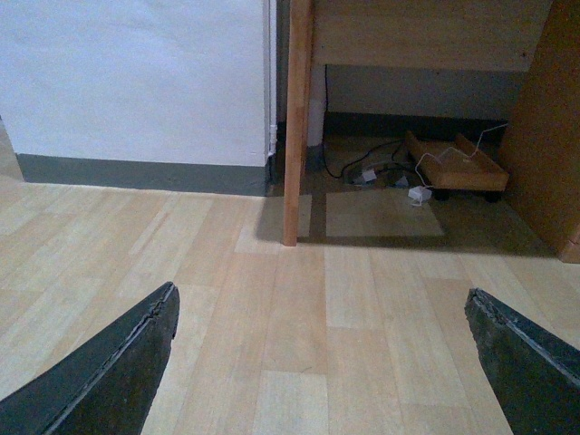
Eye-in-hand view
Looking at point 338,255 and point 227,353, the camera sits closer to point 227,353.
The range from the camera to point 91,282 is 864 mm.
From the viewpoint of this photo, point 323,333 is 750 mm away.
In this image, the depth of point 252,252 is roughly 981 mm.
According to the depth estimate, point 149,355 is 83 mm from the camera.
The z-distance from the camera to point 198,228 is 1067 mm.
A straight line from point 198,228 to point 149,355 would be 1012 mm long.
